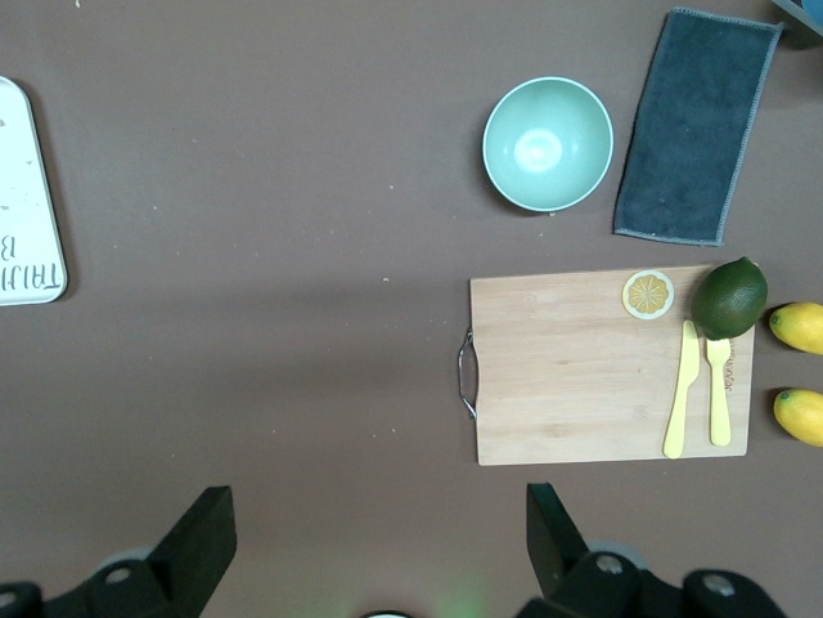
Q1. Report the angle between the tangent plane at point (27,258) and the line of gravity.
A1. 88 degrees

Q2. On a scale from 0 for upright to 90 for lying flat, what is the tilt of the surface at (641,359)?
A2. 90 degrees

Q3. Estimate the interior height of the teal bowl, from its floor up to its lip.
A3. 29 millimetres

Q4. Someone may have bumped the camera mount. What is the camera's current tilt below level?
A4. 79 degrees

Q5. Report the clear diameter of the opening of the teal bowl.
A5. 127 millimetres

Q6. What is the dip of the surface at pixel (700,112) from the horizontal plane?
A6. 0 degrees

